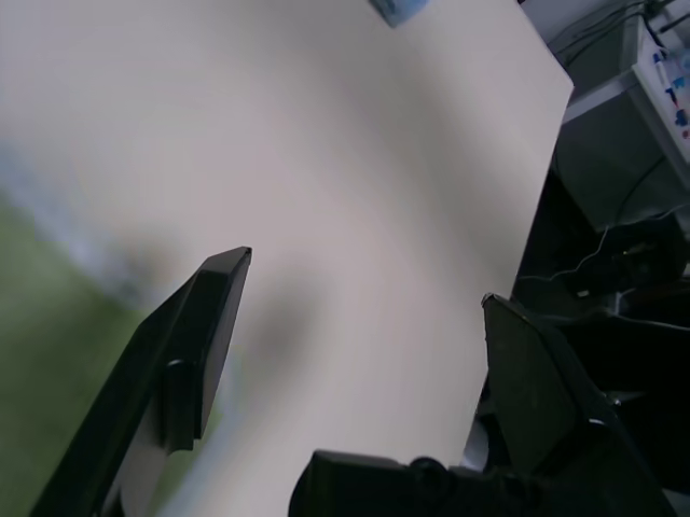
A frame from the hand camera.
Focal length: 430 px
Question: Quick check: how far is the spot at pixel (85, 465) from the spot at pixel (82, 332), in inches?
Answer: 4.2 in

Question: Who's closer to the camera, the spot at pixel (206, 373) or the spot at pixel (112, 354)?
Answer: The spot at pixel (206, 373)

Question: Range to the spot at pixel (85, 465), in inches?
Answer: 2.2 in

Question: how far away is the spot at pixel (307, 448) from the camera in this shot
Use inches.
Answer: 7.2 in

